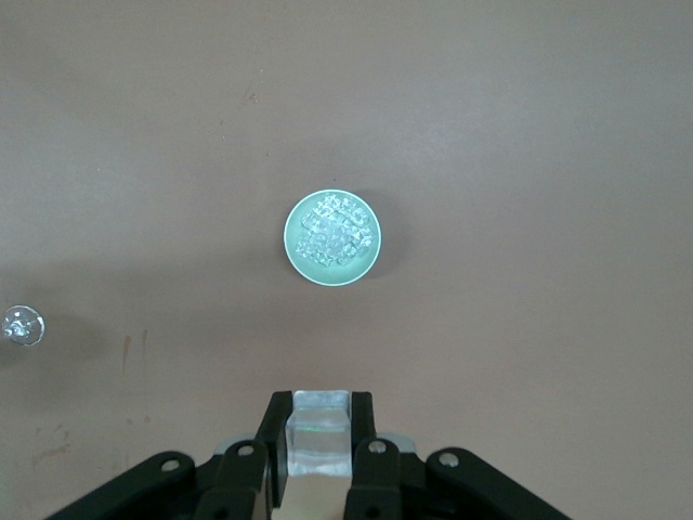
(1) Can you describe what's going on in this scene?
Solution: Seen from above, a small mint-green bowl of clear, ice-like pieces sits on a plain greyish-beige surface. A black two-fingered gripper at the bottom has a translucent block between its fingers. A small round clear object rests near the left edge.
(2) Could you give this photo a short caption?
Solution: A robot gripper holds a clear block near a pale green bowl filled with small transparent cubes.
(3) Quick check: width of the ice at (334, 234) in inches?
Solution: 4.0 inches
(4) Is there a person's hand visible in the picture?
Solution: No, there's no hand in view.
